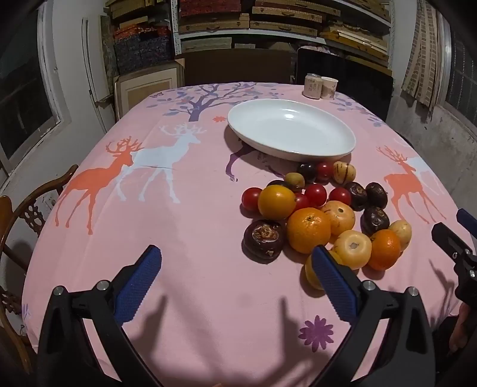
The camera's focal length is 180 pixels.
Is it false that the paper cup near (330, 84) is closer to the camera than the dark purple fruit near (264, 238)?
Yes.
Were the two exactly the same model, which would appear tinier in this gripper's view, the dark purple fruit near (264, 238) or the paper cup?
The paper cup.
